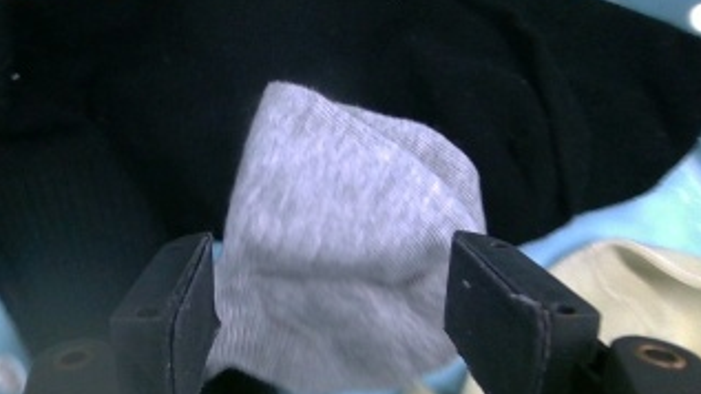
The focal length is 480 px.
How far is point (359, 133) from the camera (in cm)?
11.7
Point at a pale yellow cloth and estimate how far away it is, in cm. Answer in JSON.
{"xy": [668, 297], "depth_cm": 14.5}
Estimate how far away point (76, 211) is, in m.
0.13
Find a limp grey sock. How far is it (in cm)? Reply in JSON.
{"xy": [357, 195], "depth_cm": 11.3}
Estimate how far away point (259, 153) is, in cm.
11.5
